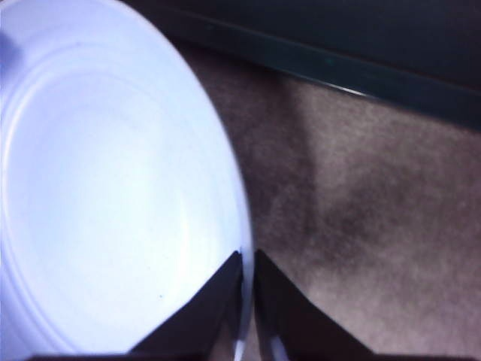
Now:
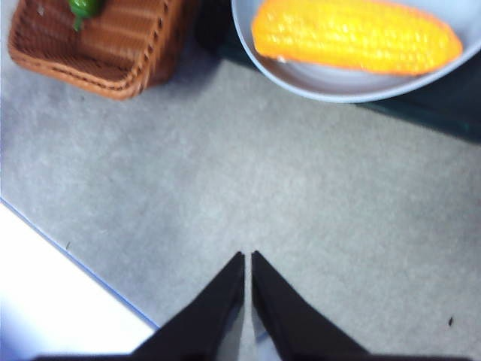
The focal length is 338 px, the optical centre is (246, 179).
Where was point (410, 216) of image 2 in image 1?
[408, 311]
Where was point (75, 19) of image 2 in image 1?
out of view
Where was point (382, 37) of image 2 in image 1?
out of view
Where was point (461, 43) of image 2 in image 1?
out of view
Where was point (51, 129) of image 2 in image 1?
out of view
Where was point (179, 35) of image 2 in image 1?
out of view
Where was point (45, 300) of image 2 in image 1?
out of view
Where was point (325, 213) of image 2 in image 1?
hidden
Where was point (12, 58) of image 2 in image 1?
out of view
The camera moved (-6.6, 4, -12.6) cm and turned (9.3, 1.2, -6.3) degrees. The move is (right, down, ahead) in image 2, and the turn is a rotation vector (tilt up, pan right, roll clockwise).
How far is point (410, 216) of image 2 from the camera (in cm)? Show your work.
Match in image 1: (408, 311)
Lens distortion: small
Corrected for the turn = (408, 311) rotated by (-9.3, -1.2, 6.3) degrees = (393, 396)
Disparity in y = 396 - 216 = 180 px
Pixels from centre = 396 - 179 = 217 px
Depth = (focal length * move down - pixels from centre * move ahead) / disparity = (338 * 4 - 217 * (-12.6)) / 180 = (1352 - (-2734.2)) / 180 = 4086.2 / 180 = 22.7 cm
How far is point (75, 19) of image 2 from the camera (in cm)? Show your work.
Match in image 1: out of view, so can't triangulate
Estimated depth: about 36.2 cm
